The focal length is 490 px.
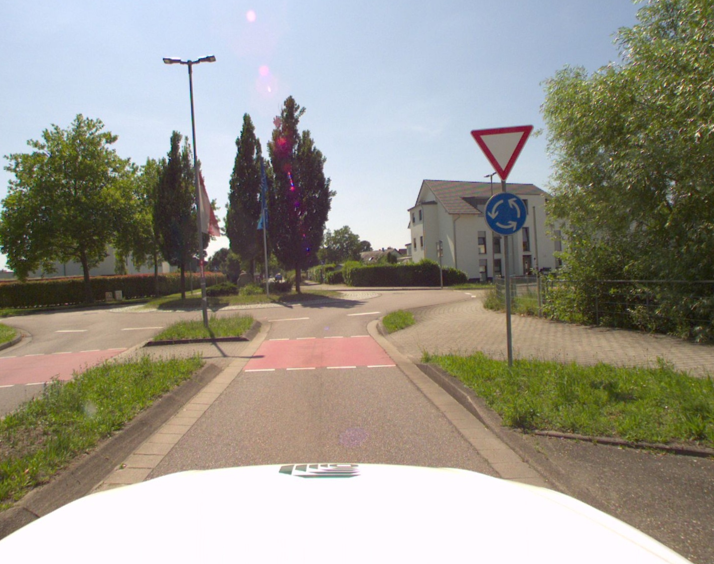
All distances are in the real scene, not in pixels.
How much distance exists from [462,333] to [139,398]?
8.08 meters

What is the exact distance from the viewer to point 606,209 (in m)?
10.9

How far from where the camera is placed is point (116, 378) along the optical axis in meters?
5.83

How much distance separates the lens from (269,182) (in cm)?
2788

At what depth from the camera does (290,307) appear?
22222mm

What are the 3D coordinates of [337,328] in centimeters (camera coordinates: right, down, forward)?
(-66, 136, 1459)

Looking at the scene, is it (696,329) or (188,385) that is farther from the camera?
(696,329)

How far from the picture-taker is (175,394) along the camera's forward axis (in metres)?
6.01

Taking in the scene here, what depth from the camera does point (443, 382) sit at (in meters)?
6.78

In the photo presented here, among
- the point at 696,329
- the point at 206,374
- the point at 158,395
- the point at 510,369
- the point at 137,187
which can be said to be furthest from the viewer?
the point at 137,187

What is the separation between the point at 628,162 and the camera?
29.3 ft

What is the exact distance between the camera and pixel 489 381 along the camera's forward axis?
6.20 metres

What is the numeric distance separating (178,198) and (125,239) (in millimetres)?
11329

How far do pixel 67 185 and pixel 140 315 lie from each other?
21753 mm

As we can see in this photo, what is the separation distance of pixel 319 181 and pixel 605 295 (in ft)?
62.9

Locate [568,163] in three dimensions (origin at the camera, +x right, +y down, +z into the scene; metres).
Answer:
(5.30, -2.98, 13.00)

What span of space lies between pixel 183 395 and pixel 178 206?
910 inches

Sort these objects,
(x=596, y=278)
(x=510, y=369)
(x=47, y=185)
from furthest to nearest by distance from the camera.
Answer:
(x=47, y=185)
(x=596, y=278)
(x=510, y=369)

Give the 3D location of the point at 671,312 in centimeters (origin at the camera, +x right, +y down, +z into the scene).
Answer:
(597, 57, 1001)

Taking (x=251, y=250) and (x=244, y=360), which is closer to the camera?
(x=244, y=360)

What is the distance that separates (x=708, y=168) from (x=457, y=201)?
4254cm

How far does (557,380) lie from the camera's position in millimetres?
5401

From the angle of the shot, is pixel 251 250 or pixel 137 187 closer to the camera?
pixel 251 250
